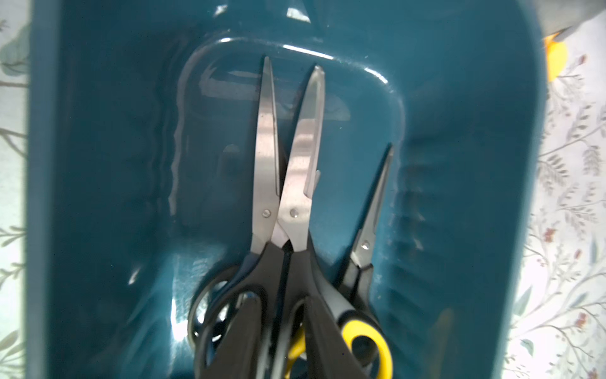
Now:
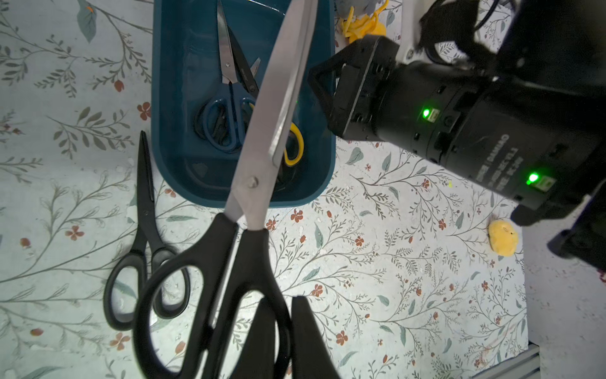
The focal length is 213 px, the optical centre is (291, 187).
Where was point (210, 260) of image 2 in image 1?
moved
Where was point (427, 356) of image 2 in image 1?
out of view
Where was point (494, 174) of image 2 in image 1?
moved
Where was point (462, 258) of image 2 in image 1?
out of view
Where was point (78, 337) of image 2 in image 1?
out of view
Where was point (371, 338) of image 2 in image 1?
out of view
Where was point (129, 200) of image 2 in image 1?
out of view
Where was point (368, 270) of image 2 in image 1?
out of view
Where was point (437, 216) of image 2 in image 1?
out of view
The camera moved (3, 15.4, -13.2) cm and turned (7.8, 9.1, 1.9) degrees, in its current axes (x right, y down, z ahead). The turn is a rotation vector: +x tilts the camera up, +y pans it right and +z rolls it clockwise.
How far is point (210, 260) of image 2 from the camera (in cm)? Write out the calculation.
Match in image 1: it moved, so can't triangulate
Depth ≈ 10.0 cm
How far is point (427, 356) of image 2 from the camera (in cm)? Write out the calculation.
Match in image 1: out of view, so can't triangulate
Depth ≈ 33.8 cm
